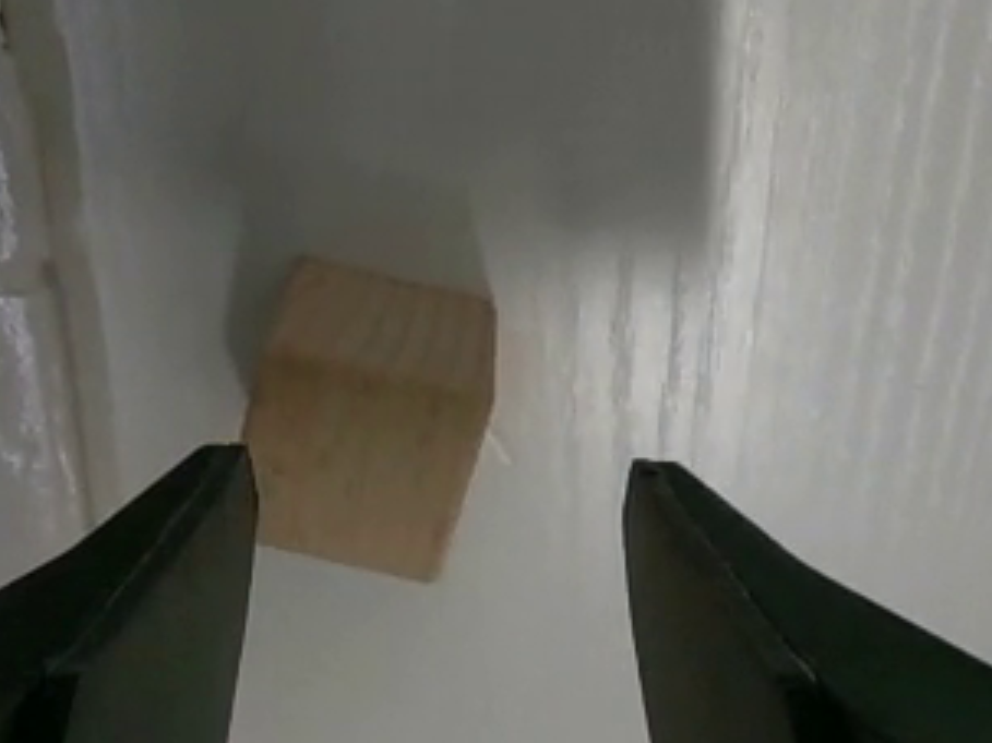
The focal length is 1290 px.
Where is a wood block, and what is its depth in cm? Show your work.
Location: (374, 384)
Edges: (334, 561), (399, 283)
Size in pixels = sqrt((399 - 334)^2 + (561 - 283)^2) = 285 px
True size ≈ 3.8 cm
Distance from the camera = focal length * true size / size in pixels = 1290 * 3.8 / 285 = 17.2 cm
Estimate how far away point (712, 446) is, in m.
0.193
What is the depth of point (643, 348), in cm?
18.7
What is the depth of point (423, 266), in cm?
18.2
